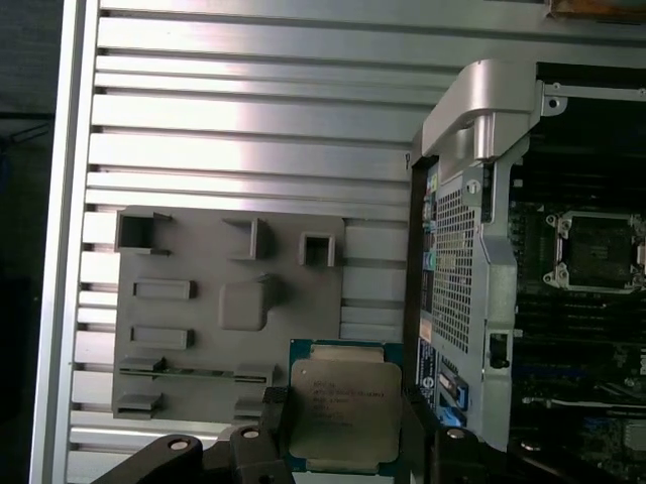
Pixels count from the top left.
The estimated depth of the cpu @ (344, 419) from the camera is fifteen centimetres.
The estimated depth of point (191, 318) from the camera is thirty-nine centimetres.
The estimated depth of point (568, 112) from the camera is twenty-five centimetres.
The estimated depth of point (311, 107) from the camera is forty centimetres.
